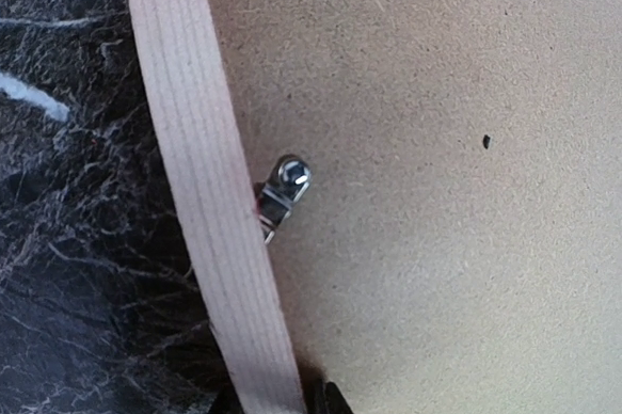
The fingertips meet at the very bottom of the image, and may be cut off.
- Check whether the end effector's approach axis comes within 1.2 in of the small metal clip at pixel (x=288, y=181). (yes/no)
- no
